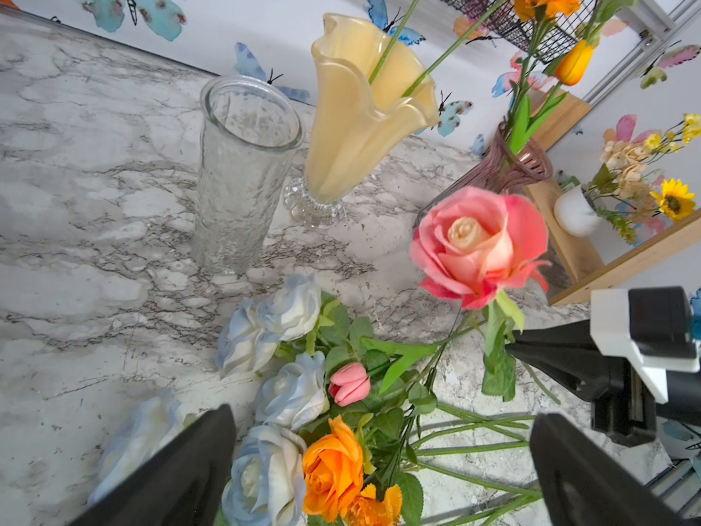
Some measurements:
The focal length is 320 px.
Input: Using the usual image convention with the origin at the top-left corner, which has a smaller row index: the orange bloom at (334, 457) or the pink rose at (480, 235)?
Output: The pink rose.
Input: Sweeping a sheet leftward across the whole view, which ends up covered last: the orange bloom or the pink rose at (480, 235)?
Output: The orange bloom.
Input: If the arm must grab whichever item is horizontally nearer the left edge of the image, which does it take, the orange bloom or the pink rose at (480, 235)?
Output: The orange bloom.
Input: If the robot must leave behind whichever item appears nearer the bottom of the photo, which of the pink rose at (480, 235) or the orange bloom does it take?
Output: The pink rose.
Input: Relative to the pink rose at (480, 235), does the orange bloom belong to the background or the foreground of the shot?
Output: The background.
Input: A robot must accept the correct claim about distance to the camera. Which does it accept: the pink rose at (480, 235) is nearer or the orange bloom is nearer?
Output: The pink rose is nearer.
